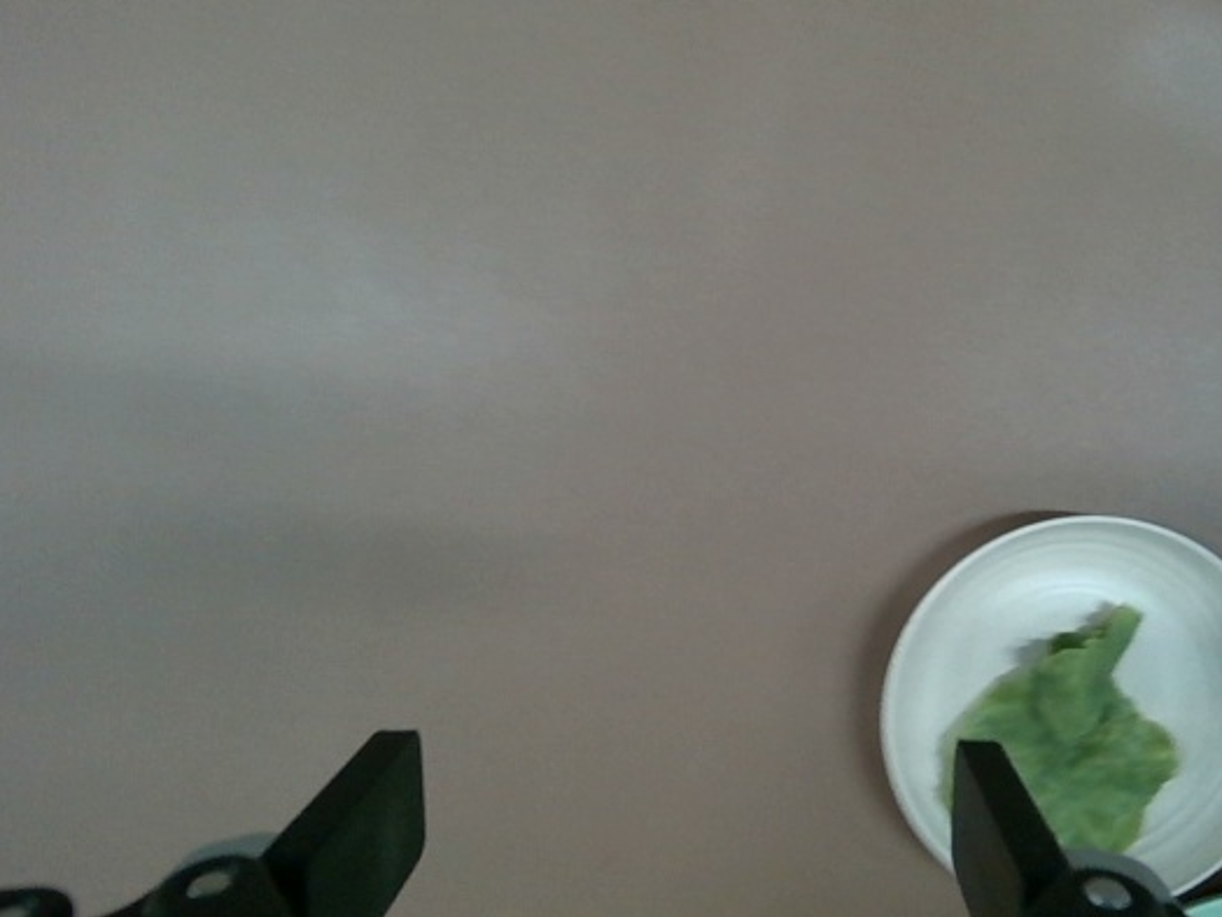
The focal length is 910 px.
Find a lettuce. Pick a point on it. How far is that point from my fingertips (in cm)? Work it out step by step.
Where the fingertips would meet: at (689, 783), depth ≈ 16.4 cm
Lettuce: at (1071, 722), depth ≈ 42.7 cm
Ahead = object depth - fingertip depth = 42.7 - 16.4 = 26.3 cm
Right of the fingertips ≈ 16.4 cm
Down from the fingertips ≈ 7.1 cm
Distance = √(ahead² + right² + down²) = √(26.3² + 16.4² + 7.1²) = 31.8 cm
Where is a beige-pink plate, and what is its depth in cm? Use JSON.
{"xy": [1174, 596], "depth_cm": 44.3}
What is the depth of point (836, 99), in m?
0.443
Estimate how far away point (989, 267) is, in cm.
44.6
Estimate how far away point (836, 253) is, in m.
0.447
